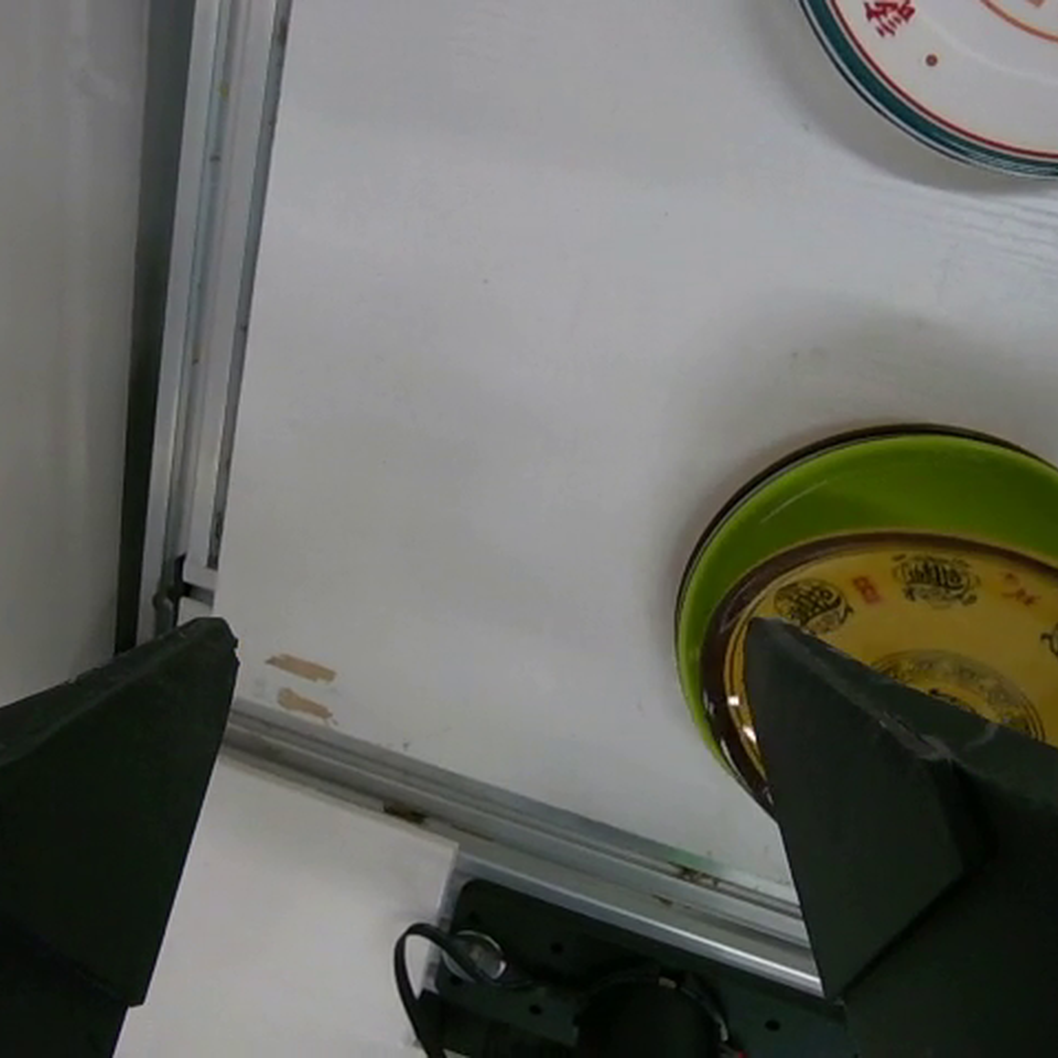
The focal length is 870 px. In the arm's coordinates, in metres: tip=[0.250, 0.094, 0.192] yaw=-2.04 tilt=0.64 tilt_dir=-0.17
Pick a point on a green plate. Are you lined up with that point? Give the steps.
Green plate: at (929, 483)
Going straight down, the gripper lands at: (605, 450)
Error right in the image ~ 0.107 m
Error up in the image ~ -0.004 m
Image right, in the arm's axes = (cos(yaw), sin(yaw)) = (cos(-2.04), sin(-2.04)) = (-0.452, -0.892)
Image up, in the arm's axes = (-sin(yaw), cos(yaw)) = (0.892, -0.452)
Move = error right * image right + error up * image up = 0.107 * (-0.452, -0.892) + (-0.004) * (0.892, -0.452) = (-0.052, -0.094) m
New position = tip + move = (0.250, 0.094) + (-0.052, -0.094) = (0.198, 0.000) m
Distance to move = sqrt((-0.052)**2 + (-0.094)**2) = 0.107 m
Lined up (within 0.02 m)? 0.107 >= 0.02, so no
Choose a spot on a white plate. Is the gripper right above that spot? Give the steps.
White plate: at (1030, 87)
Going straight down, the gripper lands at: (605, 450)
Error right in the image ~ 0.123 m
Error up in the image ~ 0.112 m
Image right, in the arm's axes = (cos(yaw), sin(yaw)) = (cos(-2.04), sin(-2.04)) = (-0.452, -0.892)
Image up, in the arm's axes = (-sin(yaw), cos(yaw)) = (0.892, -0.452)
Move = error right * image right + error up * image up = 0.123 * (-0.452, -0.892) + 0.112 * (0.892, -0.452) = (0.044, -0.160) m
New position = tip + move = (0.250, 0.094) + (0.044, -0.160) = (0.294, -0.066) m
Distance to move = sqrt(0.044**2 + (-0.160)**2) = 0.166 m
Lined up (within 0.02 m)? 0.166 >= 0.02, so no
